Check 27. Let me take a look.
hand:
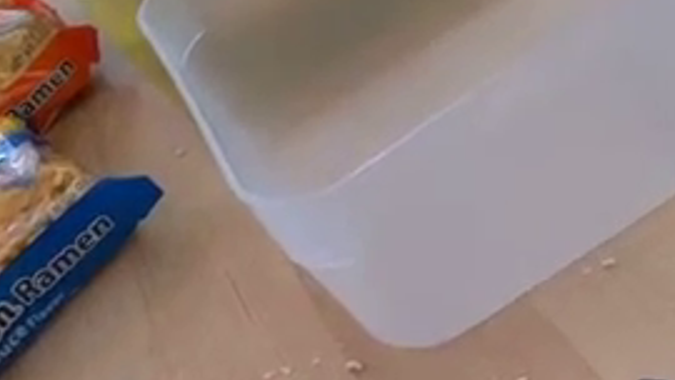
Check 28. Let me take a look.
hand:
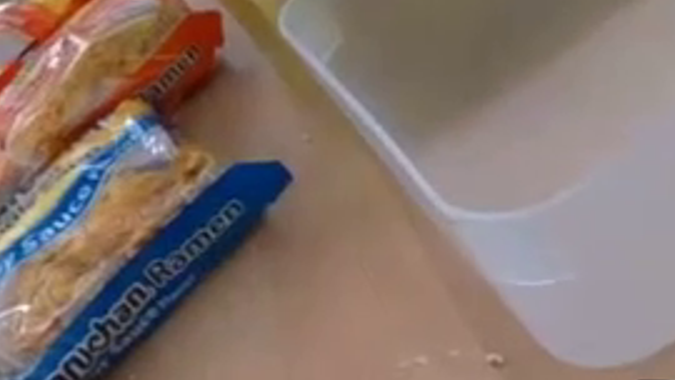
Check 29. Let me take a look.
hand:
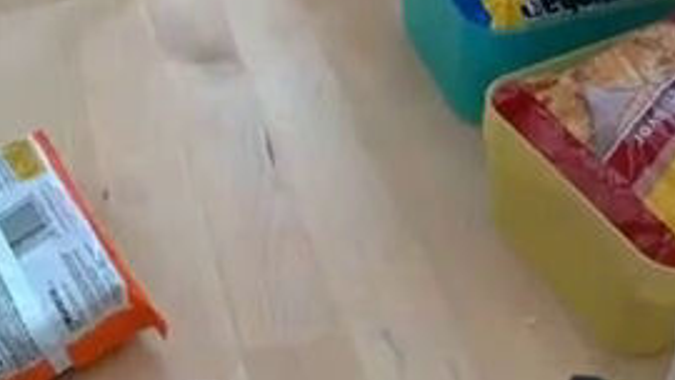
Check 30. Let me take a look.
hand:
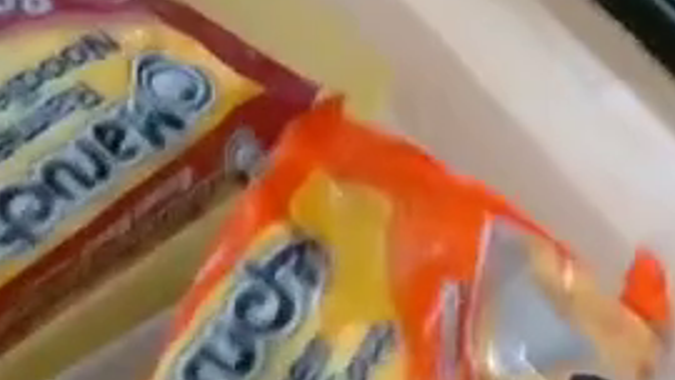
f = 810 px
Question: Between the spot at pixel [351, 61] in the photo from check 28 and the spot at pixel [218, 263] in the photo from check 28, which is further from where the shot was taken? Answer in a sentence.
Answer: The spot at pixel [218, 263] in the photo from check 28 is further away.

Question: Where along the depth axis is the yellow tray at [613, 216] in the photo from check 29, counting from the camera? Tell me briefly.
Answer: About 316 millimeters.

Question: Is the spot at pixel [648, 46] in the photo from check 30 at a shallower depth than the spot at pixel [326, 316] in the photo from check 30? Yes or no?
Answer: No.

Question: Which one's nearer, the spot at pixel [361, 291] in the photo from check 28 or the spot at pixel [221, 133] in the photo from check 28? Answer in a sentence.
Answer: That would be the spot at pixel [361, 291] in the photo from check 28.

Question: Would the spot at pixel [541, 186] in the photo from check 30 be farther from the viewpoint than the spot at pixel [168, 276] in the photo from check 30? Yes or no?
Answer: Yes.

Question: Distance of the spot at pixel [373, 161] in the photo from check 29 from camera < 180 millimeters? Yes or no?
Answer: No.

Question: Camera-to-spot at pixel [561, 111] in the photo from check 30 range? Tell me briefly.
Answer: Maybe 361 millimeters.

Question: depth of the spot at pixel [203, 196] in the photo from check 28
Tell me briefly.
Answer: It's about 265 millimeters away.

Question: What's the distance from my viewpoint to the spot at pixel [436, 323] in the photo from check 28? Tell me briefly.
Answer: About 218 millimeters.

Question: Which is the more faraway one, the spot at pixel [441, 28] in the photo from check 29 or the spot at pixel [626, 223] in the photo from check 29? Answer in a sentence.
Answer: I'd go with the spot at pixel [441, 28] in the photo from check 29.

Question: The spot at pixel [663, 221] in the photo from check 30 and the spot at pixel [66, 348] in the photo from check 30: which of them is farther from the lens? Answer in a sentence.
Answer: The spot at pixel [663, 221] in the photo from check 30 is deeper.

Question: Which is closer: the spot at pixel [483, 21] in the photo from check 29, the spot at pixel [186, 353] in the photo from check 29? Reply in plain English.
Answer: Going with the spot at pixel [186, 353] in the photo from check 29.

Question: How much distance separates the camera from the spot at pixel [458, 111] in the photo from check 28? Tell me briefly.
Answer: 270 millimeters from the camera.

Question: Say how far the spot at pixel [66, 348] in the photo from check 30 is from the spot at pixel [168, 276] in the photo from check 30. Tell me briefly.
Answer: Straight line: 32 millimeters.

